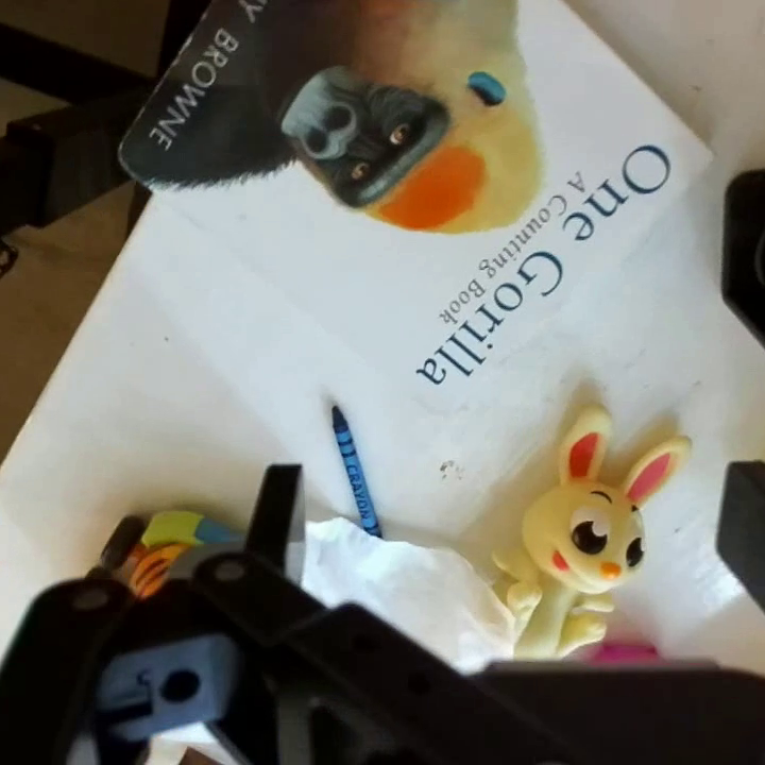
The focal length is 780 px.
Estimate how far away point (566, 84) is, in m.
0.29
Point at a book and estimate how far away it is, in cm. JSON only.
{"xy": [424, 152], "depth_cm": 30.8}
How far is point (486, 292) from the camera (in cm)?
33.2
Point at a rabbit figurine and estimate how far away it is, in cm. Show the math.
Location: (575, 559)
Edges: (527, 509), (639, 567)
Size in pixels = sqrt((639 - 527)^2 + (567 - 509)^2) = 126 px
Actual size ≈ 5.6 cm
Distance from the camera = focal length * actual size / size in pixels = 780 * 5.6 / 126 = 34.7 cm
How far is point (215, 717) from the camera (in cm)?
11.5
